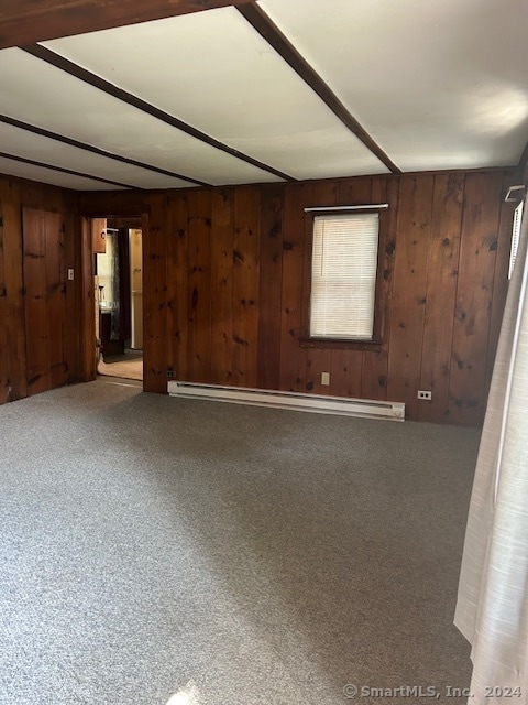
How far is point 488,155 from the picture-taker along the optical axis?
145 inches

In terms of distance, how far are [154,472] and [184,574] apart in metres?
1.21

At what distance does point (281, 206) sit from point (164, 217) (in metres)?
1.28

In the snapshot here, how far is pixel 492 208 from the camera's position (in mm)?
4145

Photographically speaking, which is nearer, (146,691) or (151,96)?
(146,691)

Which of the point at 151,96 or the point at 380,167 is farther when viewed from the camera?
the point at 380,167

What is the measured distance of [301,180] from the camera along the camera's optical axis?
4.67m

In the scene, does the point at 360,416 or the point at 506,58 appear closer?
the point at 506,58

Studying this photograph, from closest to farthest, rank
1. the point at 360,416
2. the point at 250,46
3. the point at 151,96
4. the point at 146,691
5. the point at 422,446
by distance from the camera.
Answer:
the point at 146,691 → the point at 250,46 → the point at 151,96 → the point at 422,446 → the point at 360,416

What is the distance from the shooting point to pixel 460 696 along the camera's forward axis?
62.3 inches

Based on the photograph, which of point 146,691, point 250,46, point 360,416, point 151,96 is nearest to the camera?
point 146,691

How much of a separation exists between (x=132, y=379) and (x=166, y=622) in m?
4.52

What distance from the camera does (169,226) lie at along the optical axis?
17.3ft

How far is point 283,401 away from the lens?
4926mm

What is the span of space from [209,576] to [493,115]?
2.75m

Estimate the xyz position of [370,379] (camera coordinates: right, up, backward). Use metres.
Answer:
(0.98, -0.25, -4.70)

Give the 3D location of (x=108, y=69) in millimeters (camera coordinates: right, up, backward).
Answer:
(-672, 1219, -2193)

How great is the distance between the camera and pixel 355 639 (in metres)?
1.82

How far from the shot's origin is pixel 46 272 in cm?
537

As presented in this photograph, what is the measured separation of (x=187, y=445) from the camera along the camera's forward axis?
152 inches

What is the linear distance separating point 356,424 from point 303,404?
0.61 m

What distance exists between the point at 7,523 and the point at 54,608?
0.82 meters

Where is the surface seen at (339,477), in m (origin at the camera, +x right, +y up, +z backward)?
(0.49, -0.81, -3.30)
